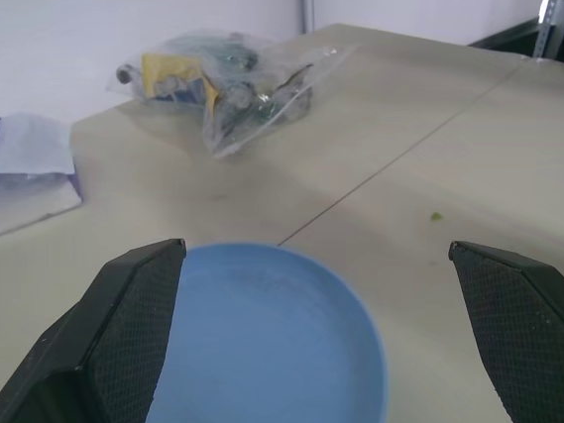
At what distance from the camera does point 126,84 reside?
59.6 centimetres

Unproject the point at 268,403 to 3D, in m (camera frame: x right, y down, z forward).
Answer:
(-0.008, 0.110, 0.219)

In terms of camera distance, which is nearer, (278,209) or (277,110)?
(278,209)

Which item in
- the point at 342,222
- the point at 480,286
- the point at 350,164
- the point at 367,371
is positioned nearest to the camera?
the point at 480,286

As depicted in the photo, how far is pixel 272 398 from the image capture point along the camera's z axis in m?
0.221

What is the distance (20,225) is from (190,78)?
26.2cm

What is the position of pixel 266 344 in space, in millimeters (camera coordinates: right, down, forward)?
(-10, 86, 251)

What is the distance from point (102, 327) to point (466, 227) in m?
0.326

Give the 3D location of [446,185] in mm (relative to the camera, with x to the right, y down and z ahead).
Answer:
(161, -25, 382)

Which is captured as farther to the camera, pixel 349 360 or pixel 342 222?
pixel 342 222

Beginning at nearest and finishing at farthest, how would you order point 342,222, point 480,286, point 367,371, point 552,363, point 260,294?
point 552,363
point 480,286
point 367,371
point 260,294
point 342,222

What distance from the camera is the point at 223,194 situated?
39.9 centimetres

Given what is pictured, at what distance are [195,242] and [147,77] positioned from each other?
0.319 metres

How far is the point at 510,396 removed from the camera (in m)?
0.075

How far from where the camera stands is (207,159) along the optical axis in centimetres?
45.2

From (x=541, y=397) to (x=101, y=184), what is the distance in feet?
1.463

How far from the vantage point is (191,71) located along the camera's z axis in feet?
1.646

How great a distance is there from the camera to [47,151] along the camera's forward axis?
16.19 inches

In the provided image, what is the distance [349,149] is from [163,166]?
0.215m

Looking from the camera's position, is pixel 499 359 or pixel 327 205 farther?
pixel 327 205

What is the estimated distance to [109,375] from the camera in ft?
0.203

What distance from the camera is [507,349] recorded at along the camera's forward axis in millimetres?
77

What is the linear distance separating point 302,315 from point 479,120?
37.0 centimetres
